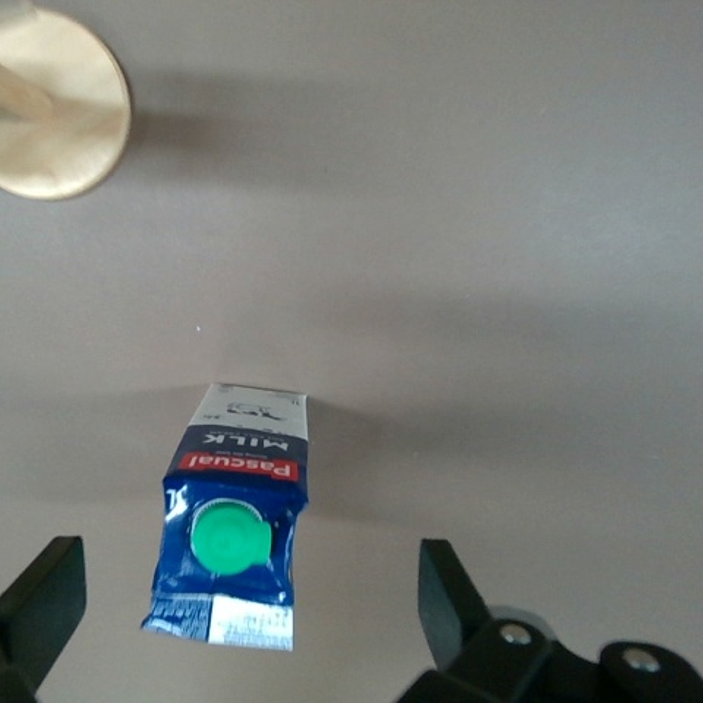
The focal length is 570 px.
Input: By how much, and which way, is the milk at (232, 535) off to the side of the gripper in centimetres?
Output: 1.5 to the left
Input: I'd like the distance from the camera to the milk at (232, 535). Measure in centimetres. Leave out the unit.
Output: 25.5
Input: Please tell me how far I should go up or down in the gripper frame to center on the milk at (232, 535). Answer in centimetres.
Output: 2.5 down
